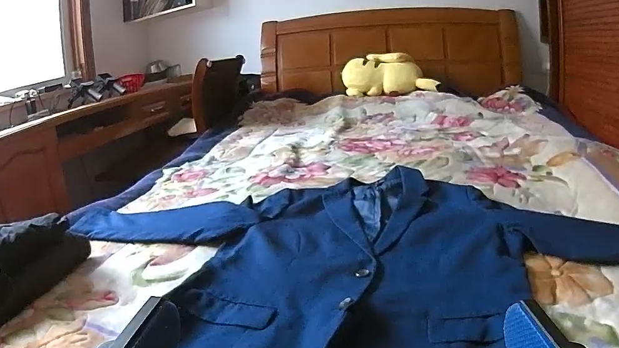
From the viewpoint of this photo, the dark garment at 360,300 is 0.42 meters away.
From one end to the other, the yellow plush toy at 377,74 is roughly 0.37 meters.
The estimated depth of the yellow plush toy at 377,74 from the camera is 1.71 meters.
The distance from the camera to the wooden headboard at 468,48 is 1.86 meters.
